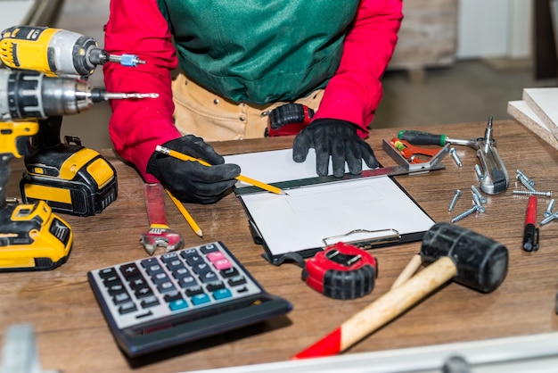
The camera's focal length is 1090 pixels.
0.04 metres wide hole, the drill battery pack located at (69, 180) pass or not No.
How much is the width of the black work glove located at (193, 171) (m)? Roughly 0.1 metres.
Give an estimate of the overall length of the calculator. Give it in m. Around 0.2 metres long.
